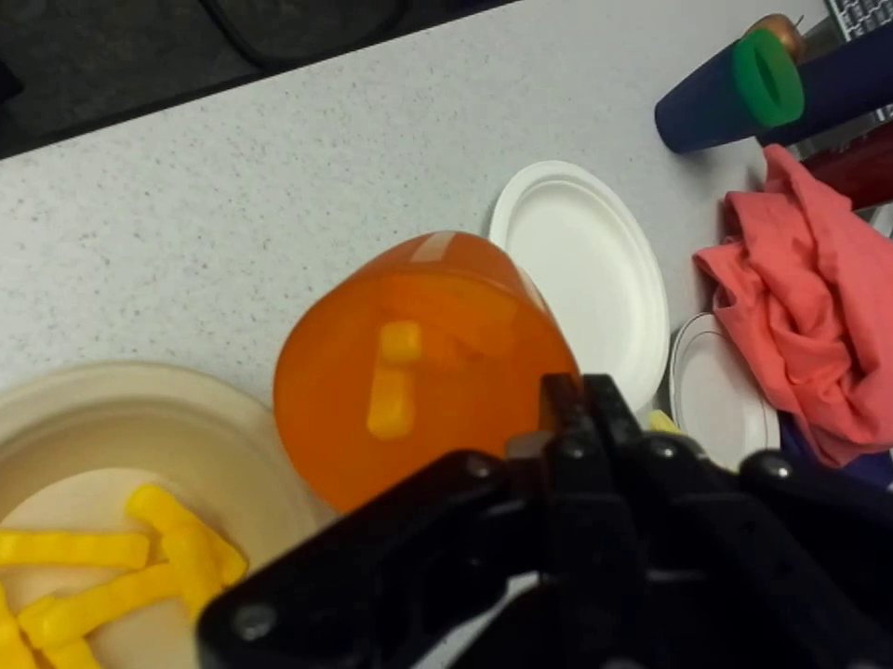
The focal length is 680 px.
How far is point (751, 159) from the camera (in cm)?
72.5
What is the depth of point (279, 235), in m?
0.330
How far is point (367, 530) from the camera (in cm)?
10.3
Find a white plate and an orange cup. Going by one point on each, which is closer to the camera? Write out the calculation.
White plate: at (568, 235), depth ≈ 47.9 cm
Orange cup: at (419, 351), depth ≈ 17.6 cm
Comparison: 17.6 < 47.9
Closer: orange cup
